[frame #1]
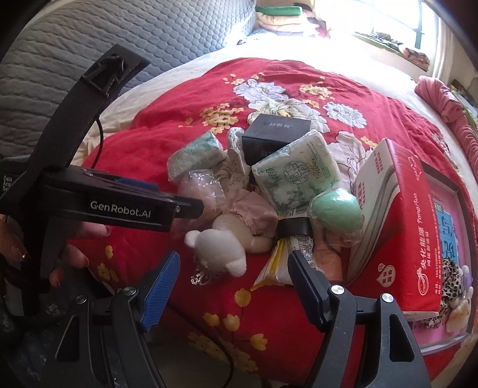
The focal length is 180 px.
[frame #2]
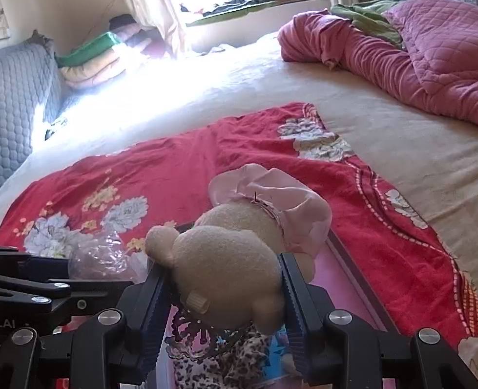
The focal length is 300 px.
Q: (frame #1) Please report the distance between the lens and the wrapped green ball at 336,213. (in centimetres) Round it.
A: 14 centimetres
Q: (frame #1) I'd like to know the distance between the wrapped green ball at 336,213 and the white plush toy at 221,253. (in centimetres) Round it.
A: 10 centimetres
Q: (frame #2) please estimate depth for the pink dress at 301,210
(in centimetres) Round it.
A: 14 centimetres
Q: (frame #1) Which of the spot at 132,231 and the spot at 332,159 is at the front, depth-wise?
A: the spot at 332,159
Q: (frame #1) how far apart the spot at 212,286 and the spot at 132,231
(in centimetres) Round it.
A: 12 centimetres
